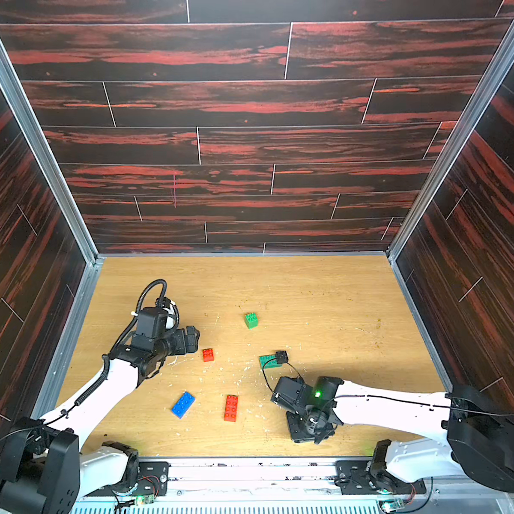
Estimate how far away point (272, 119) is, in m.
0.847
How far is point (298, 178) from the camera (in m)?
0.982
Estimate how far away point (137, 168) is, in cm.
96.2
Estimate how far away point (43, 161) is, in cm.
92.6
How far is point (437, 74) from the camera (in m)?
0.773
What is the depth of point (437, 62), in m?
0.758
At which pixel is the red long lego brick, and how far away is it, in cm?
(231, 403), 85.6 cm
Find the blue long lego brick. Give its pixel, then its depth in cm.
(184, 402), 84.8 cm
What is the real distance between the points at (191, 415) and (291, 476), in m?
0.290
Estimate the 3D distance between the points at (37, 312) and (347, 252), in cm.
108.3
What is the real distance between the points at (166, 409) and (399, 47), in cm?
106.5
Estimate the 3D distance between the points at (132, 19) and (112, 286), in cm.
78.9
